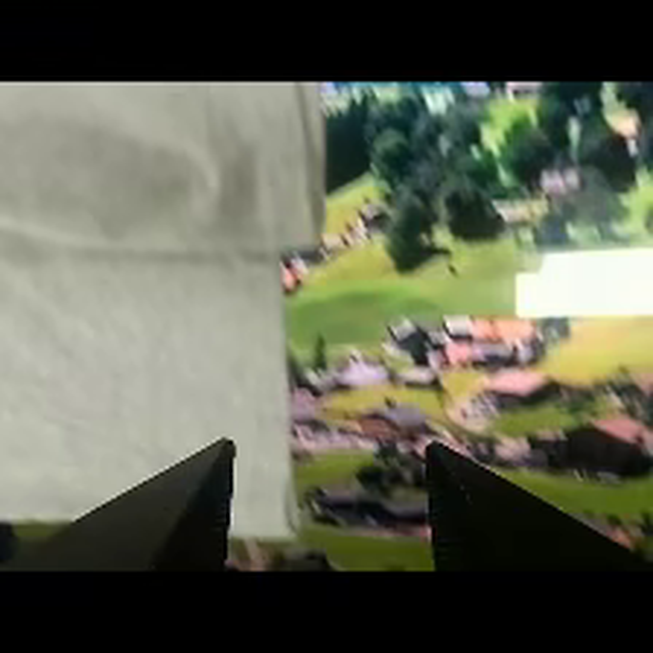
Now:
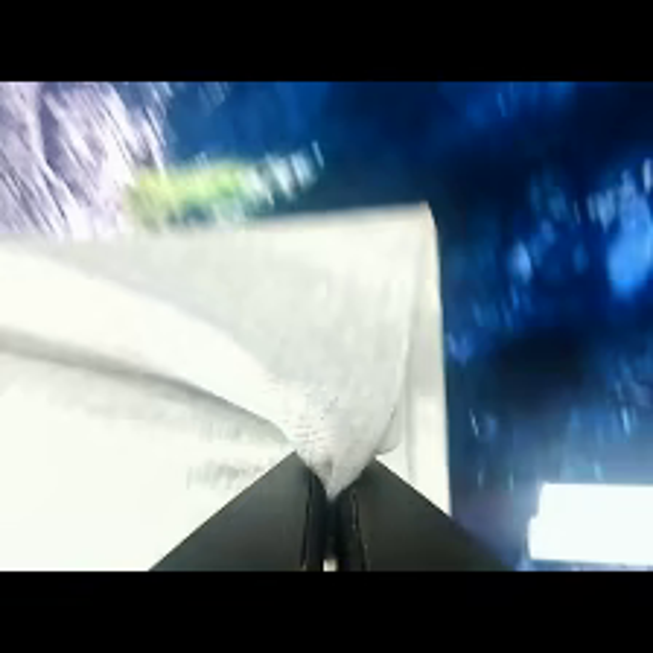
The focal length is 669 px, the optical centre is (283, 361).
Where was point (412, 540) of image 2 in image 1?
on the gripper
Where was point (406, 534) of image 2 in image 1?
on the gripper
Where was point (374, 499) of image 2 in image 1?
on the gripper
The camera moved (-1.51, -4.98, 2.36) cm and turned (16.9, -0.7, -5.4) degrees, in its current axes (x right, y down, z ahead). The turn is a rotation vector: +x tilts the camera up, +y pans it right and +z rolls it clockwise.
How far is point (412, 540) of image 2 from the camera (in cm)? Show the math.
Same point in image 1: it moves with the camera, so can't triangulate
Depth ≈ 11.2 cm
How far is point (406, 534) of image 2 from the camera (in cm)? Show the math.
Same point in image 1: it moves with the camera, so can't triangulate
Depth ≈ 11.4 cm
